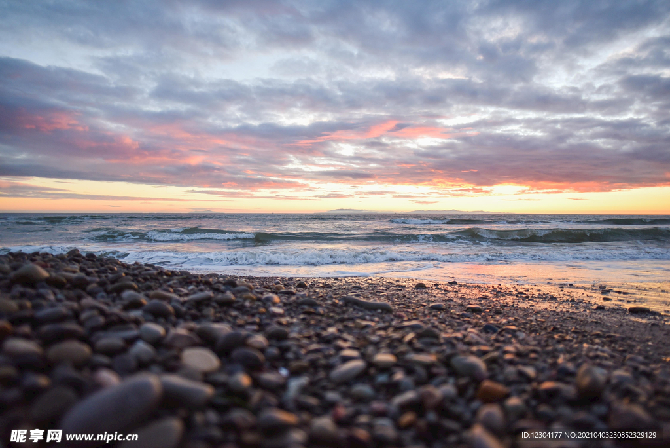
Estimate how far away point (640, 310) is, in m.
1.355
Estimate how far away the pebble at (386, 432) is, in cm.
53.0
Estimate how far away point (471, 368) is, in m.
0.662
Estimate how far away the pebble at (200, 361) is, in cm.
61.2
